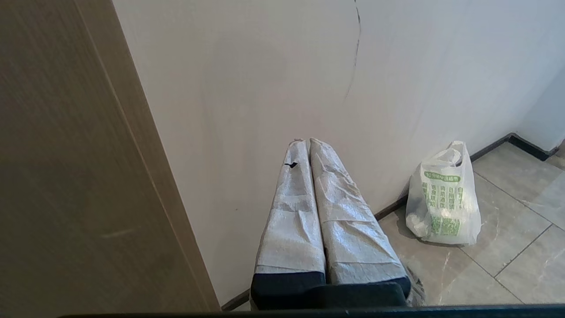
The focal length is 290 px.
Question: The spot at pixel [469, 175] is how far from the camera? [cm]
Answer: 100.7

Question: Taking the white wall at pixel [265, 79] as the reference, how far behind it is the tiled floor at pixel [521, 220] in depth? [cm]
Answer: 67.7

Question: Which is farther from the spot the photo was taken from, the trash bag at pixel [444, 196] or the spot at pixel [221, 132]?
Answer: trash bag at pixel [444, 196]

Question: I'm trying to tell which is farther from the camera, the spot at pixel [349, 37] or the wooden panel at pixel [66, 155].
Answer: spot at pixel [349, 37]

